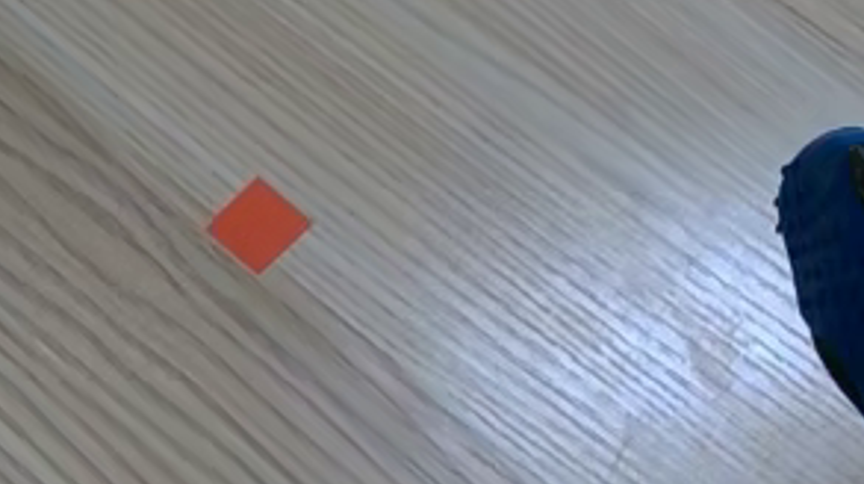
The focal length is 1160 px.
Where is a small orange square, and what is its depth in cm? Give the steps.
Location: (260, 219)
Endpoints: (232, 252), (284, 200)
Apparent size = √((284 - 232)² + (252 - 200)²) = 74 px
True size ≈ 2.0 cm
Depth = focal length × true size / apparent size = 1160 × 2.0 / 74 = 31.4 cm
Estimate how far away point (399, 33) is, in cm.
33.8
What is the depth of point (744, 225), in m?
0.331
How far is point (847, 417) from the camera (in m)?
0.312
